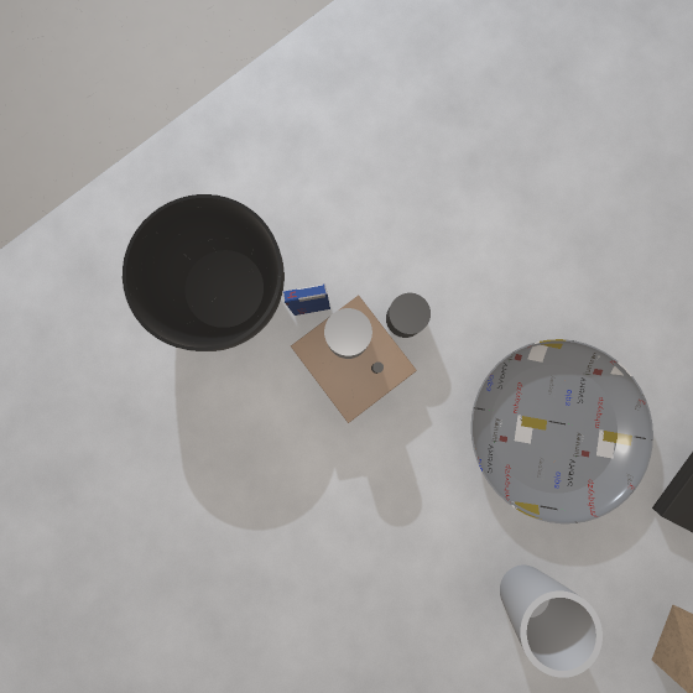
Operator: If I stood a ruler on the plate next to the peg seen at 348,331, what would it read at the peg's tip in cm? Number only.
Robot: 3.6
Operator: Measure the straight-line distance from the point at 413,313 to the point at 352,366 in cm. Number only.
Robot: 6.0
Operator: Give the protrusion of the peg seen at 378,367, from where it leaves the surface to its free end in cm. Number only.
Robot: 1.9
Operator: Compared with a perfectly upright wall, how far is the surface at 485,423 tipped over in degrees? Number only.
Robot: 68
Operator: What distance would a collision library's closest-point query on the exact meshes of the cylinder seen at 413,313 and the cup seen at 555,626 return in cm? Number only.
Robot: 18.5
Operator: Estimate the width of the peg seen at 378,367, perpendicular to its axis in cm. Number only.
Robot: 0.8
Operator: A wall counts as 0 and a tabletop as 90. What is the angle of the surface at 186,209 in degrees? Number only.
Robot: 5
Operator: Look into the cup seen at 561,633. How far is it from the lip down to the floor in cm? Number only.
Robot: 4.8
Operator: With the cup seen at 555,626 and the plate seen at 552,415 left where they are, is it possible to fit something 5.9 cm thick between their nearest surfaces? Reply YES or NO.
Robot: NO
